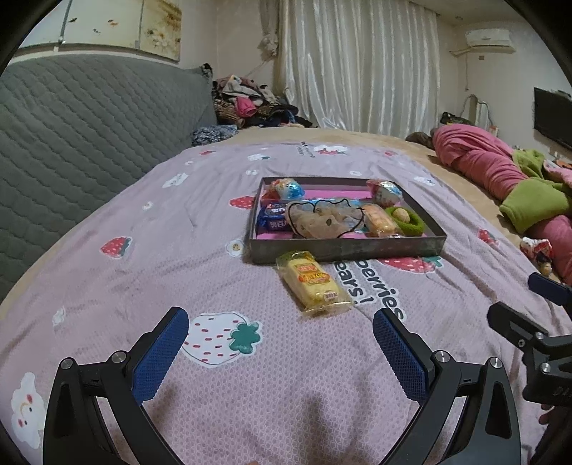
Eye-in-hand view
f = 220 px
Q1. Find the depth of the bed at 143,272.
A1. That's 24.9 cm.

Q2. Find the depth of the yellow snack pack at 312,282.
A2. That's 22.2 cm.

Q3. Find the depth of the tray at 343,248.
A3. That's 28.2 cm.

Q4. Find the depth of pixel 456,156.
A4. That's 67.8 cm.

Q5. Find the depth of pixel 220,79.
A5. That's 164.0 cm.

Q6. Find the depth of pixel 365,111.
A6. That's 217.3 cm.

